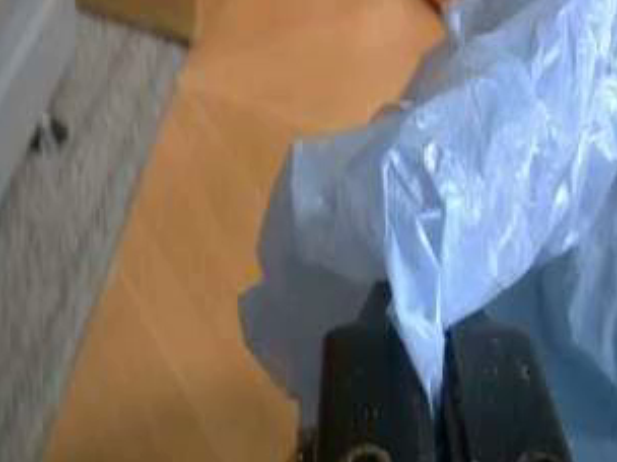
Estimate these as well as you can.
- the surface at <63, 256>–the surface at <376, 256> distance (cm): 50.0
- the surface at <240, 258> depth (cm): 59.0
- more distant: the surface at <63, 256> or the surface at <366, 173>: surface at <63, 256>
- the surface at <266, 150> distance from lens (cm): 67.2
